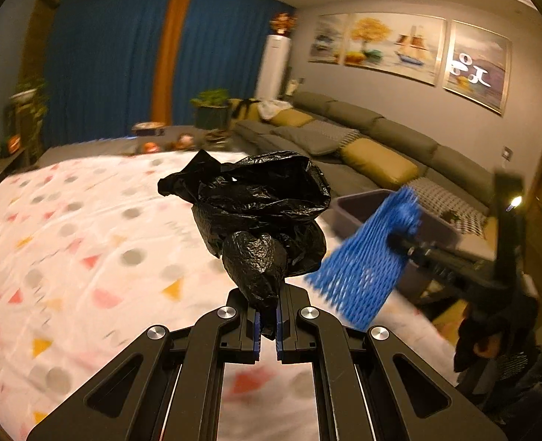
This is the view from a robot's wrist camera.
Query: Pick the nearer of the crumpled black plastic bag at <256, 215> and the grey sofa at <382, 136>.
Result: The crumpled black plastic bag
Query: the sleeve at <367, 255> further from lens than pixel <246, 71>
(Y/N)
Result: N
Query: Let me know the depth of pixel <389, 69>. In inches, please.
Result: 65.8 inches
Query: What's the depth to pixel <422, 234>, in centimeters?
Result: 43.0 centimeters
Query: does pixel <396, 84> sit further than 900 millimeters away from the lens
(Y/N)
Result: Y
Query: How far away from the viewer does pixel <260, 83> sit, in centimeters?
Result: 289.7 centimeters
